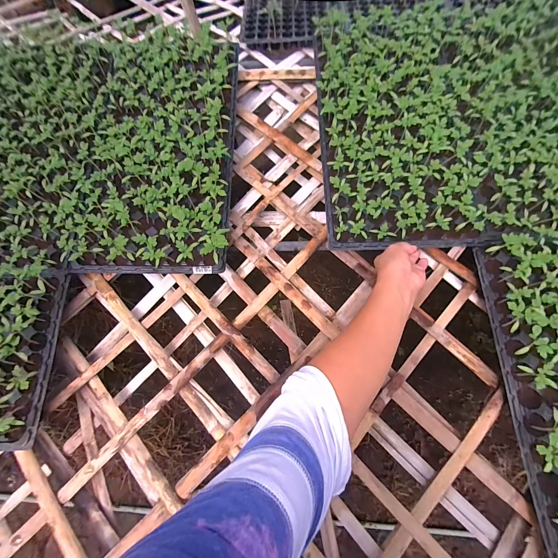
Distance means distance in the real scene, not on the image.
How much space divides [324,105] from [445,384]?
1318mm

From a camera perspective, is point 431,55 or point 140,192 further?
point 431,55

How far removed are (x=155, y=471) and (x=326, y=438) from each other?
1.191 feet

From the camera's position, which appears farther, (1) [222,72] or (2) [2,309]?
(1) [222,72]

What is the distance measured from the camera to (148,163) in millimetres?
575

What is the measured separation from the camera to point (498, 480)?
0.432 meters

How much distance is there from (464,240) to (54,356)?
81.7 cm

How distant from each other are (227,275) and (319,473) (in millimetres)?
412

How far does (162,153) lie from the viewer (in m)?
0.573

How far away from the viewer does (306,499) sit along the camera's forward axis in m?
0.229

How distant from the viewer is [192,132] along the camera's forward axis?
602 mm

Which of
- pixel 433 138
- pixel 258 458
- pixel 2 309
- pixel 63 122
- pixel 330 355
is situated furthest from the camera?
pixel 63 122

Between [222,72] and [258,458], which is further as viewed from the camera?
[222,72]

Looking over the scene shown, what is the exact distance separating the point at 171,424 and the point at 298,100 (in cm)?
134.9

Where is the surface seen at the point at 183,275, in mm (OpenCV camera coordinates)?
(-202, -7, 589)

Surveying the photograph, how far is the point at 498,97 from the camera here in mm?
615

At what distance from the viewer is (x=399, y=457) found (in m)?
0.484

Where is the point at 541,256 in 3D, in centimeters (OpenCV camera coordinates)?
(45.7, -3.8, 48.6)

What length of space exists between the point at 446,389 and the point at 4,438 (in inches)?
60.20

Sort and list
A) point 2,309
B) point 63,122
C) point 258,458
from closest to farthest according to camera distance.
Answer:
point 258,458 < point 2,309 < point 63,122

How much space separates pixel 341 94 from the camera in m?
0.643

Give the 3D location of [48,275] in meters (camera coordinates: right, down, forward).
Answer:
(-0.455, -0.007, 0.551)

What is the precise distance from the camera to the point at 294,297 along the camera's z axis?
1.838ft
